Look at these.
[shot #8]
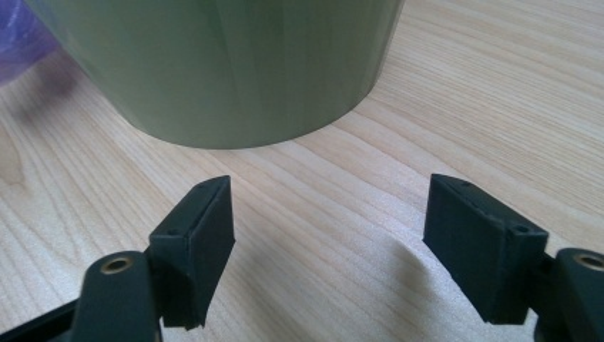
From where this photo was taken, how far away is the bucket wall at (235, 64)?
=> Roughly 103mm from the viewpoint.
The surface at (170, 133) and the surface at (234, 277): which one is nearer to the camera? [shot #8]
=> The surface at (234, 277) is the nearer one.
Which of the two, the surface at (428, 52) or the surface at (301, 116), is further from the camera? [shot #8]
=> The surface at (428, 52) is the more distant one.
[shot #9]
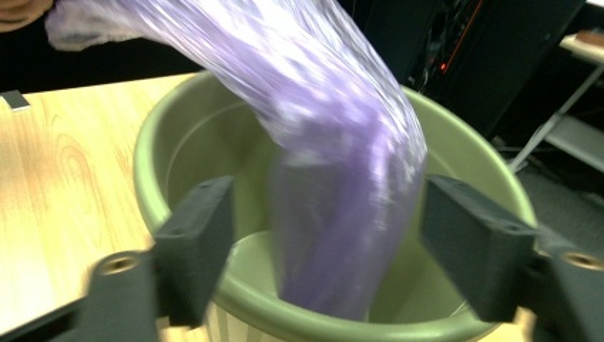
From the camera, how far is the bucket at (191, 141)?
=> That's 209mm.
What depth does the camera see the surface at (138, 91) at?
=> About 515mm from the camera.
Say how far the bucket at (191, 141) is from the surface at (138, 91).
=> They're about 381mm apart.
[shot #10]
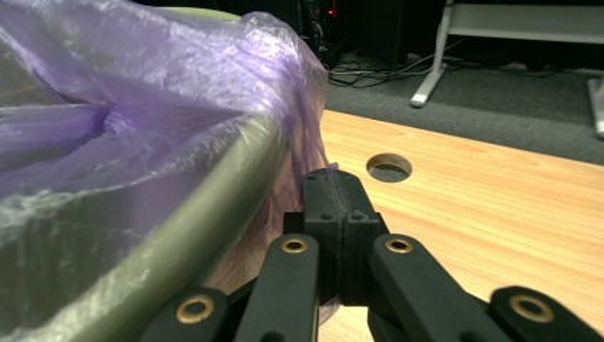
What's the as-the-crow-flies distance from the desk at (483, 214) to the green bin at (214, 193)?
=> Close to 284mm.
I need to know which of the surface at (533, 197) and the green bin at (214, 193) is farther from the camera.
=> That would be the surface at (533, 197).
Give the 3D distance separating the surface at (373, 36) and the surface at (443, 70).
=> About 482mm.
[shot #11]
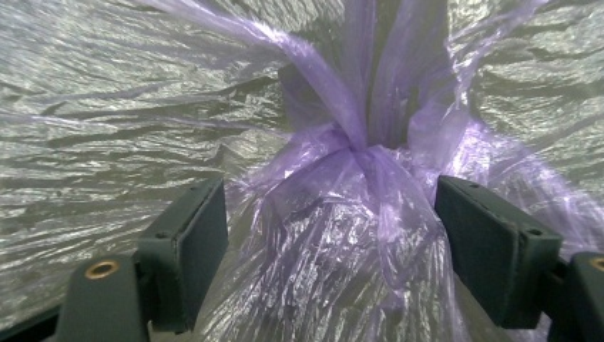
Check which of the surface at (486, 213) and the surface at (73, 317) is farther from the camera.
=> It's the surface at (486, 213).
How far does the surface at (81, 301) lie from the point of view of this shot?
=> 51mm from the camera.
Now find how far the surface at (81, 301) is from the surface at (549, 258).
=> Estimated: 90mm.
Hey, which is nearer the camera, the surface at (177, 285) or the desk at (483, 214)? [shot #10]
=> The surface at (177, 285) is nearer.
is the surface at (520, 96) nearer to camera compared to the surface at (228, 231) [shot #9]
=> no
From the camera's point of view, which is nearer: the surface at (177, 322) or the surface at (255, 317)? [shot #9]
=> That would be the surface at (177, 322).
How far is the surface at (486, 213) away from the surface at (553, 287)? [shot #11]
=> Somewhere around 20mm.
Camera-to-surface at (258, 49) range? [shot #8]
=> The camera is 100mm from the surface at (258, 49).
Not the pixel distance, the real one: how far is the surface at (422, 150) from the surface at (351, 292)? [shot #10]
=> Looks like 315mm.
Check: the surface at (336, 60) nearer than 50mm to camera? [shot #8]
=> no
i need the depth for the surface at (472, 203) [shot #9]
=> About 80mm.
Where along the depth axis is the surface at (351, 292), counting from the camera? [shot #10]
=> Its depth is about 81mm.
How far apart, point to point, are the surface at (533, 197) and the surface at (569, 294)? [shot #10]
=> I'd say 99mm.
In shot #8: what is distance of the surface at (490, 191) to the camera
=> It's 126mm away.
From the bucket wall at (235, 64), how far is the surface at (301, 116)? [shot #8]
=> Roughly 39mm in a straight line.
